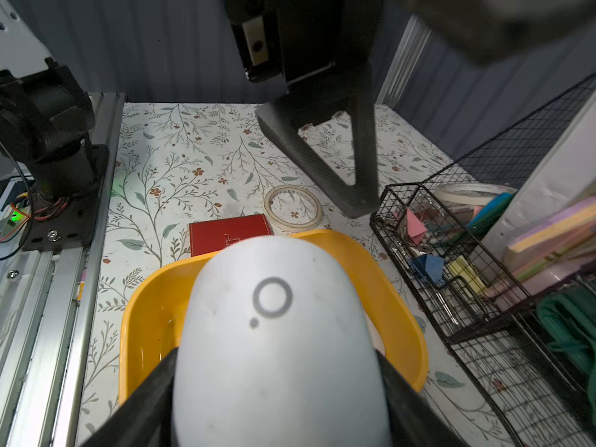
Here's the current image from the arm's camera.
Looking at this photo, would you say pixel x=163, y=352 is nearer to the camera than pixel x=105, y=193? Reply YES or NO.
YES
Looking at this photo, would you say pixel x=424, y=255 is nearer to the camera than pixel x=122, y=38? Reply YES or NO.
YES
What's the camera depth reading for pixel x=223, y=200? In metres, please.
0.378 m
